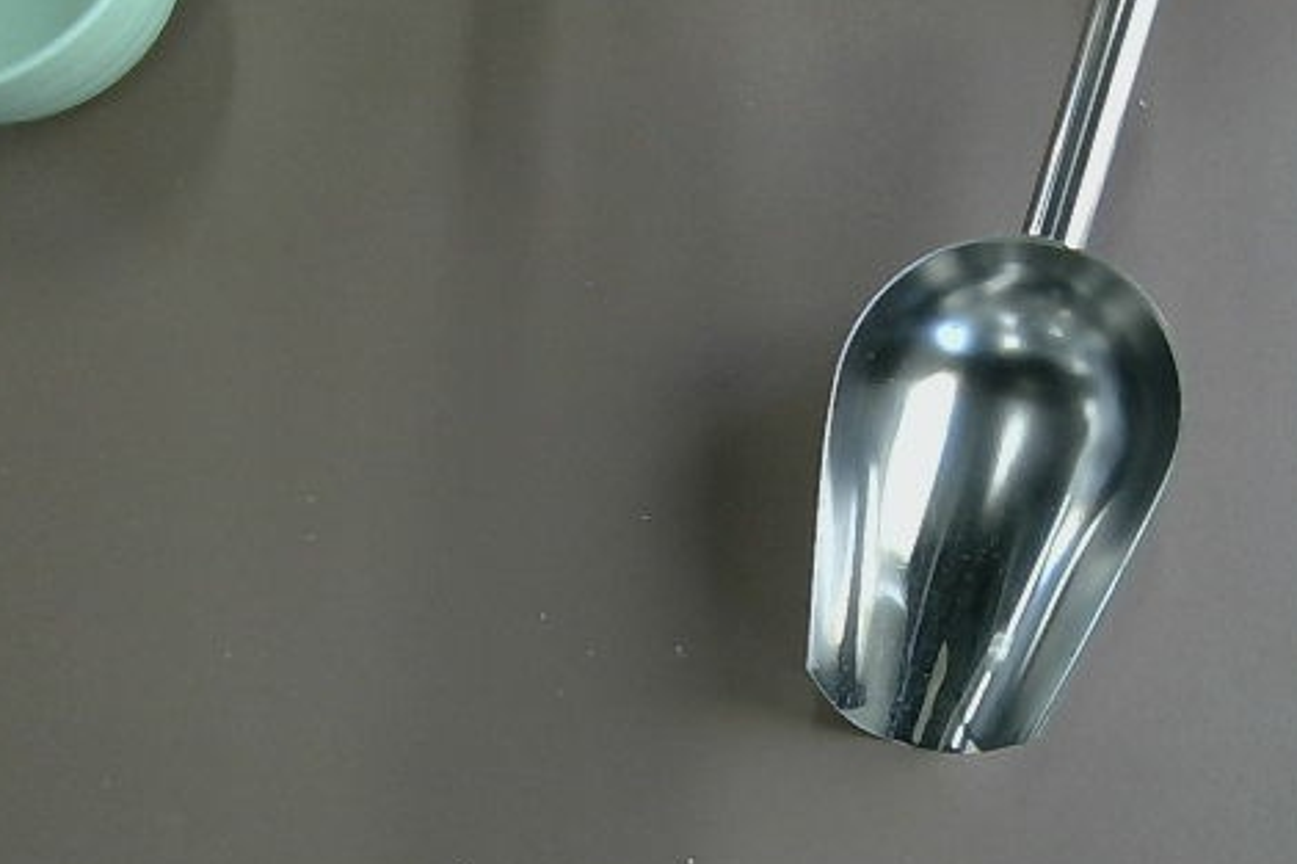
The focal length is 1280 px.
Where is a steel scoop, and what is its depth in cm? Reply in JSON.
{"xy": [1000, 495], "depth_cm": 37.2}
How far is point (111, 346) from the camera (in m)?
0.407
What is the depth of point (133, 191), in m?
0.413
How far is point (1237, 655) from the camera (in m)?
0.382
